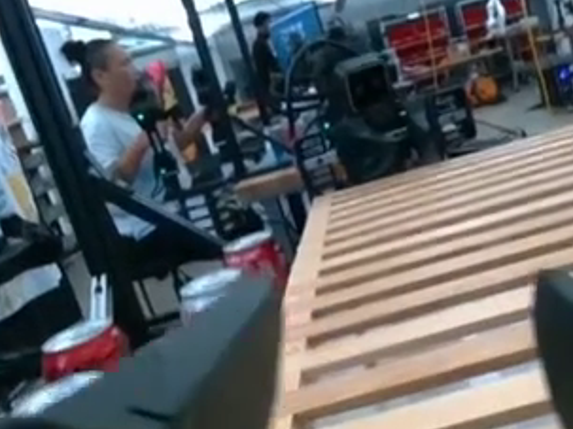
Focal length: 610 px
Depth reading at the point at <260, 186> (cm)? 220.4
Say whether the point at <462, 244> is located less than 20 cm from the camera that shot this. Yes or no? No
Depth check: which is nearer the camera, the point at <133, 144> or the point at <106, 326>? point at <106, 326>
